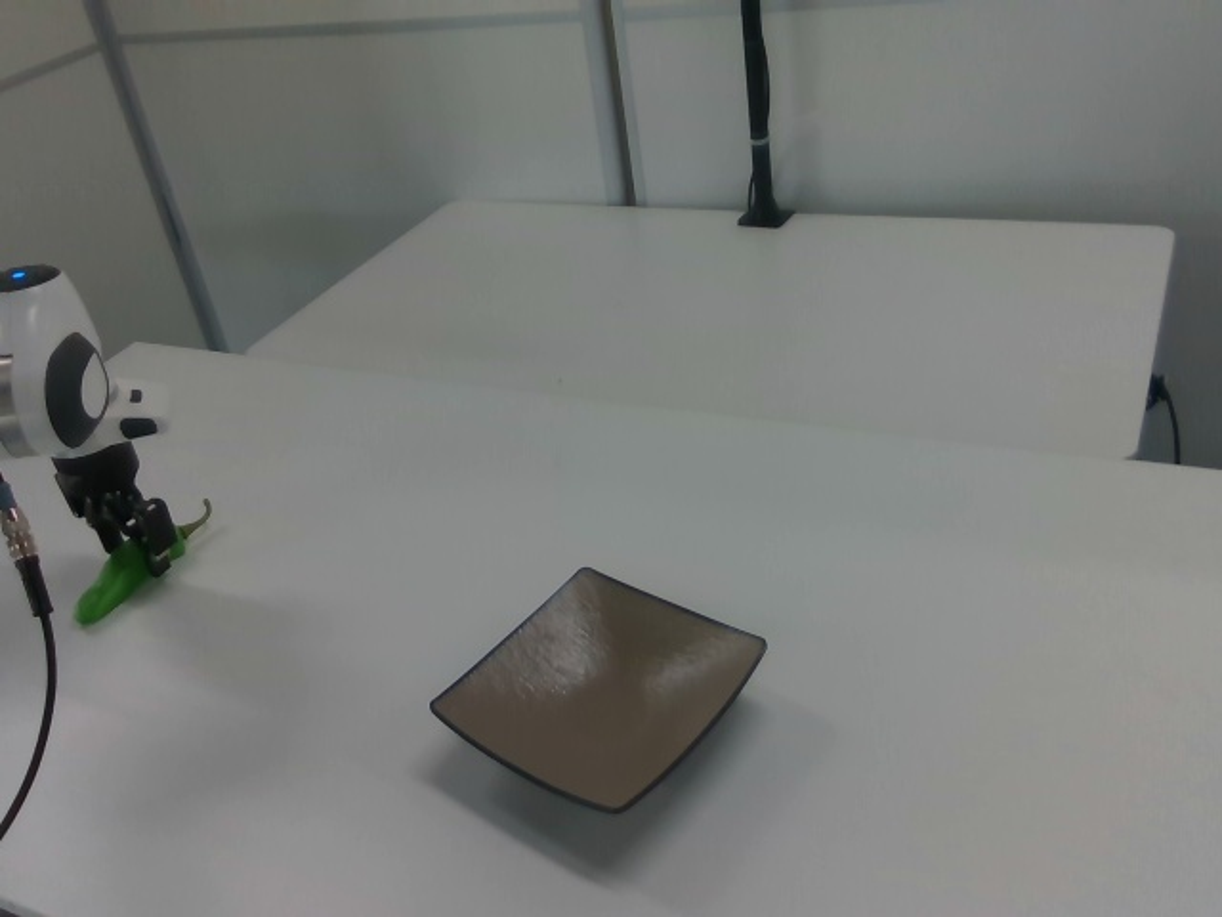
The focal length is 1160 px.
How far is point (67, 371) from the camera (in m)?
1.00
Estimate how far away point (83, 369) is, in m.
1.01
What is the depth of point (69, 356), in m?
1.01
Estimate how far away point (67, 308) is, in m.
1.04
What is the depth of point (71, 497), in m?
1.23
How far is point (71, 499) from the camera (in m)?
1.23
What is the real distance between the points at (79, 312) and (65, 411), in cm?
12.1
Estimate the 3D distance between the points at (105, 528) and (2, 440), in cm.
29.1
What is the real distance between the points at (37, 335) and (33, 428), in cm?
8.4
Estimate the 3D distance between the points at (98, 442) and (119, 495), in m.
0.07
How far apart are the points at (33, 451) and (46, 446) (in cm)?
1.5
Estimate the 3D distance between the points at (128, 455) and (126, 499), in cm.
4.6
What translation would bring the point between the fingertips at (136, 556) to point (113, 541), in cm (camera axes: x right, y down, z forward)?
-3.1, -1.6, 1.4
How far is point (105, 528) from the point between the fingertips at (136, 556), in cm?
4.5
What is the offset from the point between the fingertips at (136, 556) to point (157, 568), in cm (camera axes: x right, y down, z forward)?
3.5, 1.0, -3.0
